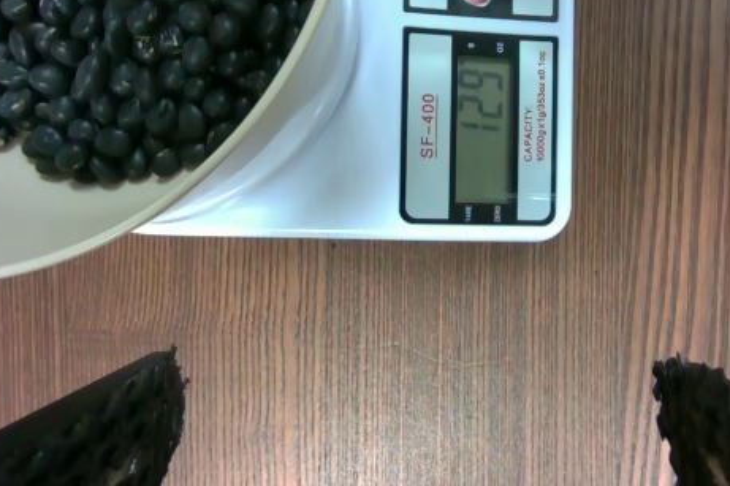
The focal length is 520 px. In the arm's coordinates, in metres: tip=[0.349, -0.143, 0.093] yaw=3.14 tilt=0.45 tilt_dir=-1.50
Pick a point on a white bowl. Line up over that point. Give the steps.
White bowl: pixel (11, 222)
Where the gripper would land: (441, 288)
Gap right in the picture ≈ -0.109 m
Gap up in the picture ≈ 0.028 m
Picture right, in the arm's axes = (cos(yaw), sin(yaw)) = (cos(3.14), sin(3.14)) = (-1.000, 0.002)
Picture up, in the arm's axes = (-sin(yaw), cos(yaw)) = (-0.002, -1.000)
Move = gap right · picture right + gap up · picture up = -0.109 · (-1.000, 0.002) + 0.028 · (-0.002, -1.000) = (0.109, -0.028) m
New position = tip + move = (0.349, -0.143) + (0.109, -0.028) = (0.458, -0.171) m
Distance to move = √(0.109² + (-0.028)²) = 0.113 m
Lined up already (within 0.02 m)? 0.113 ≥ 0.02, so no
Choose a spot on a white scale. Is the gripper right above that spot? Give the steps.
White scale: pixel (434, 162)
Where the gripper would land: (441, 288)
Gap right in the picture ≈ -0.002 m
Gap up in the picture ≈ 0.048 m
Picture right, in the arm's axes = (cos(yaw), sin(yaw)) = (cos(3.14), sin(3.14)) = (-1.000, 0.002)
Picture up, in the arm's axes = (-sin(yaw), cos(yaw)) = (-0.002, -1.000)
Move = gap right · picture right + gap up · picture up = -0.002 · (-1.000, 0.002) + 0.048 · (-0.002, -1.000) = (0.002, -0.048) m
New position = tip + move = (0.349, -0.143) + (0.002, -0.048) = (0.351, -0.191) m
Distance to move = √(0.002² + (-0.048)²) = 0.048 m
Lined up (within 0.02 m)? 0.048 ≥ 0.02, so no
